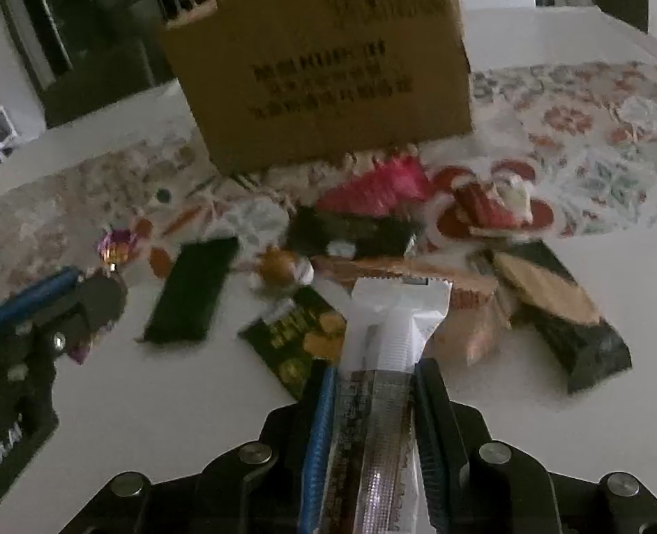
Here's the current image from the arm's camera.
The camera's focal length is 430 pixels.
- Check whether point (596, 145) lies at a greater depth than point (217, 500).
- yes
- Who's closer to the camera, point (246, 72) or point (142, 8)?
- Point (246, 72) is closest.
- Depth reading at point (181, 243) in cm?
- Its depth is about 33.4 cm.
